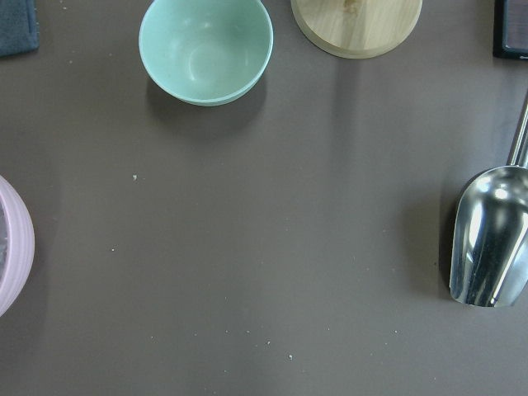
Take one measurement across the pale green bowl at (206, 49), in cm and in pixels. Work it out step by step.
Physical size ≈ 13.1 cm
Opposite edges: (140, 52), (271, 52)
Size in pixels = 271 − 140 = 131 px
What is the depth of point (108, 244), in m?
0.41
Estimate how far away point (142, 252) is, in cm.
41.4
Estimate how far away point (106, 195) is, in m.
0.42
